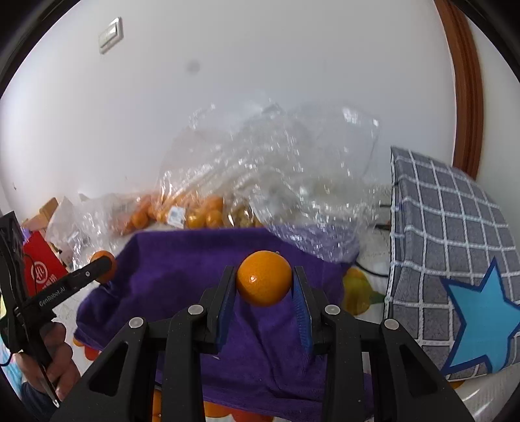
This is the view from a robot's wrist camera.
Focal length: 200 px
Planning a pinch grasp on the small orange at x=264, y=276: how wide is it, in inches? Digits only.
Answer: 1.2
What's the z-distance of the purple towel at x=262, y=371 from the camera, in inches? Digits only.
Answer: 5.6
